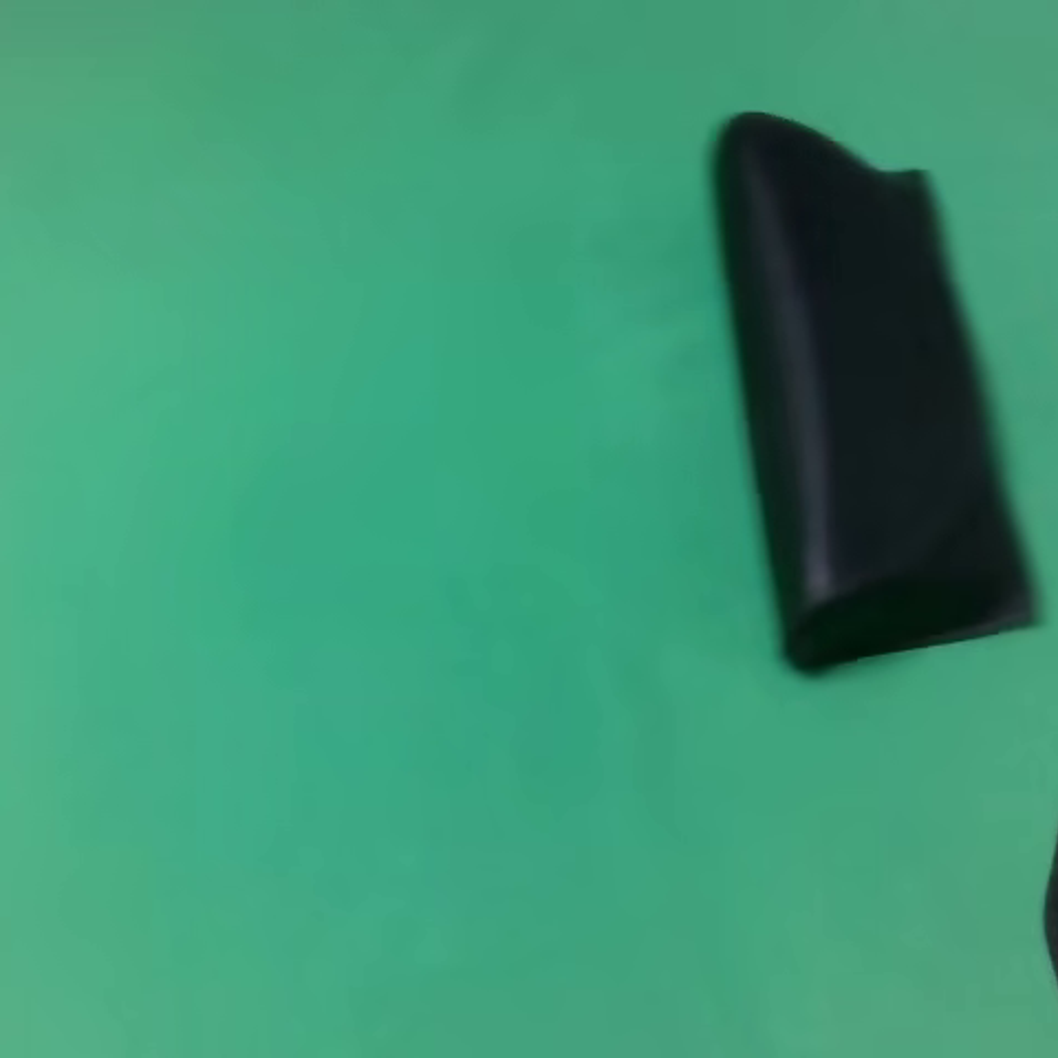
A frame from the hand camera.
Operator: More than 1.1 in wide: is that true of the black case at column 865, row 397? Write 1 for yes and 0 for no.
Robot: 1
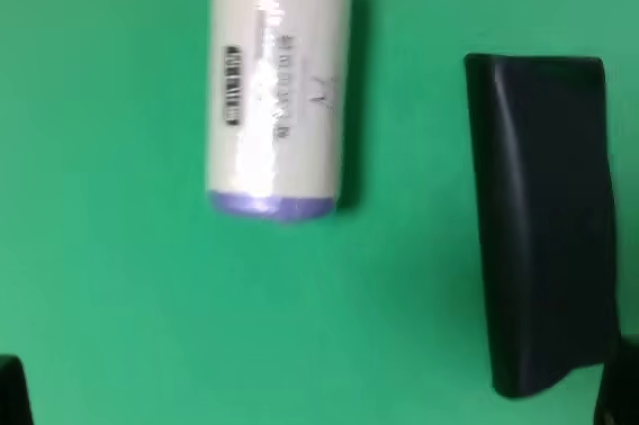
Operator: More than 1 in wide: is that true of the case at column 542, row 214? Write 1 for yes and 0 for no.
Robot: 1
